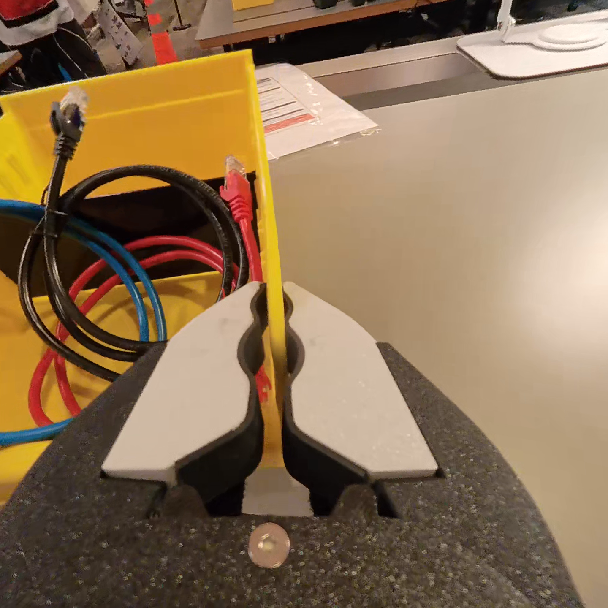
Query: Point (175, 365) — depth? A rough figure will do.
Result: Approximately 3 in.
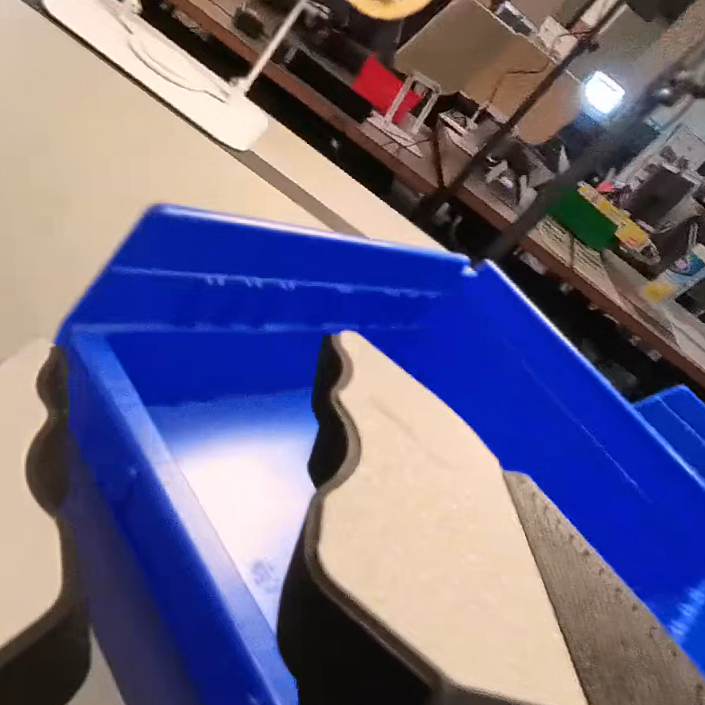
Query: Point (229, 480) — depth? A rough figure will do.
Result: Approximately 11 in.
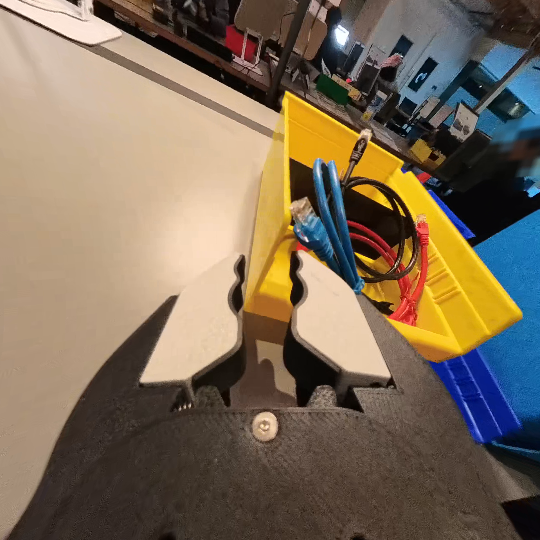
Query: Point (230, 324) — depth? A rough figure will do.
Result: Approximately 3 in.
